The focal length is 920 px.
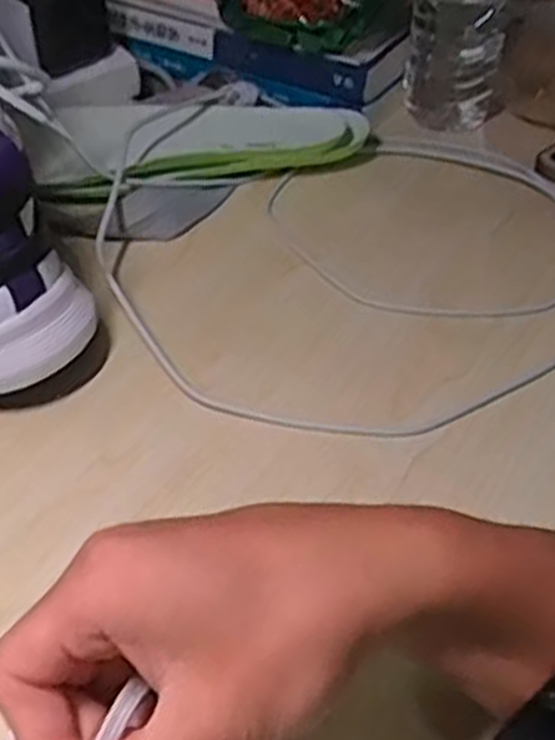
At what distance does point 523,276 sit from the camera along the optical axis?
53.2 cm

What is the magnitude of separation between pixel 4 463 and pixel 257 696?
22.7 centimetres

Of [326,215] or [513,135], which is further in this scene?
[513,135]

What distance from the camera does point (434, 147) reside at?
2.111ft

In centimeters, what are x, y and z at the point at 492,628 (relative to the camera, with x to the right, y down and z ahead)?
(6.2, 7.5, 26.4)

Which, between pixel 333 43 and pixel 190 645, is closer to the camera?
pixel 190 645

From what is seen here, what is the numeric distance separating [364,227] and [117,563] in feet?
1.192

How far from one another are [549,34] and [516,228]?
181 millimetres

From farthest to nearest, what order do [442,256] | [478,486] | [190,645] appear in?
[442,256] > [478,486] > [190,645]

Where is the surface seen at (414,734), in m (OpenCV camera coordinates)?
(0.049, 0.131, 0.327)

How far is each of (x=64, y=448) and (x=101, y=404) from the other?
0.030 meters

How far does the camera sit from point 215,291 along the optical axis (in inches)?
20.28

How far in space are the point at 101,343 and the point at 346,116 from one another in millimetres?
256

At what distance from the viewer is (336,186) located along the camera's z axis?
597mm

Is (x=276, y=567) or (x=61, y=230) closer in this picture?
(x=276, y=567)

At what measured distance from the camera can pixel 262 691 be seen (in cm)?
23.6

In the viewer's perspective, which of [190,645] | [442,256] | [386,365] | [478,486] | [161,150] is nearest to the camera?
[190,645]

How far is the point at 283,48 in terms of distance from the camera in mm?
655

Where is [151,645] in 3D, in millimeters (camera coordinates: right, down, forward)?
(-33, 73, 242)

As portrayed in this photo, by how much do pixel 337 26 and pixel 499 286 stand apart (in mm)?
227

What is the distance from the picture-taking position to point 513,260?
0.546 metres

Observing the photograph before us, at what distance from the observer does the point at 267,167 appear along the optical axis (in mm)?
590

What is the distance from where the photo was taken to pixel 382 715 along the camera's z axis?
1.084ft
